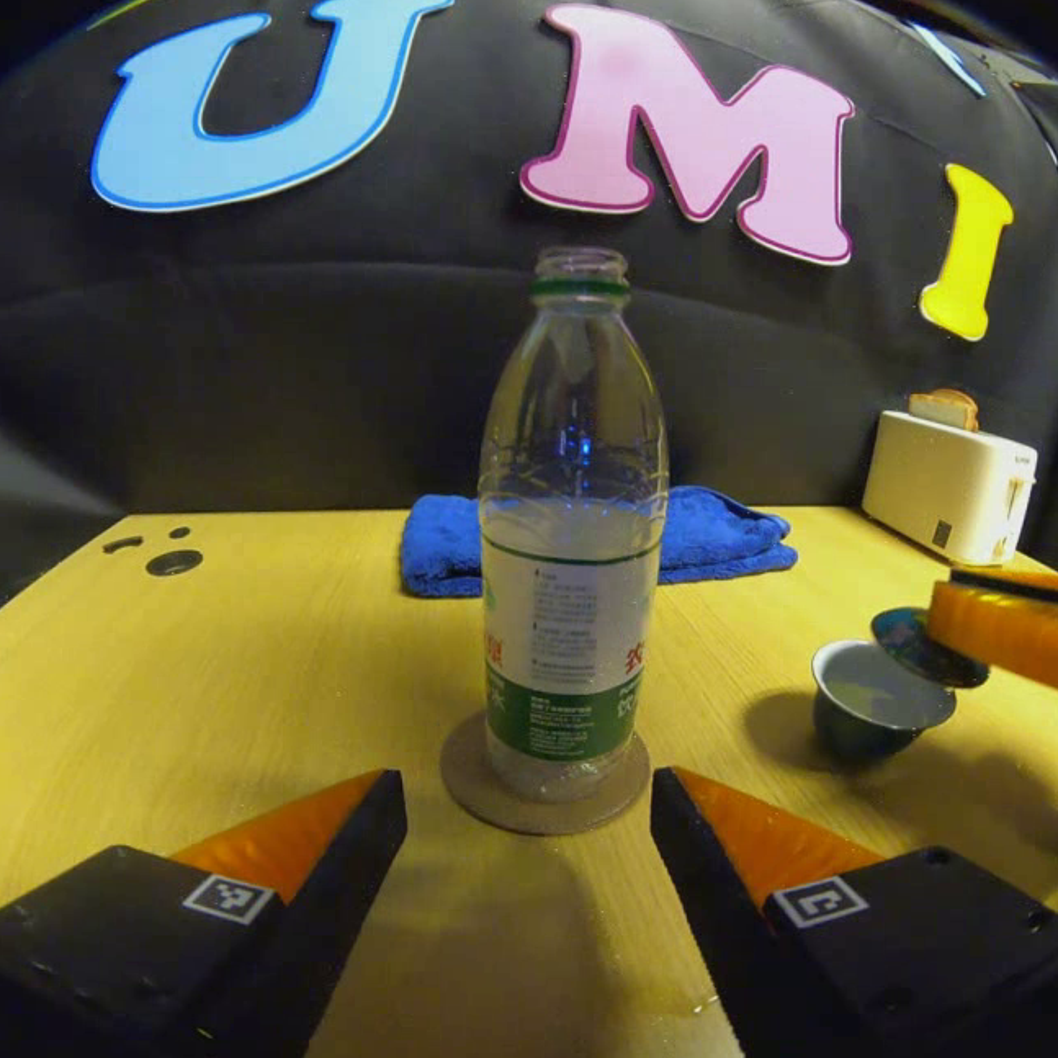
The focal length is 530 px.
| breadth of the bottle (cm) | 5.5 |
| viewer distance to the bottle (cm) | 14.2 |
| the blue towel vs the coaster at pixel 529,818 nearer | coaster |
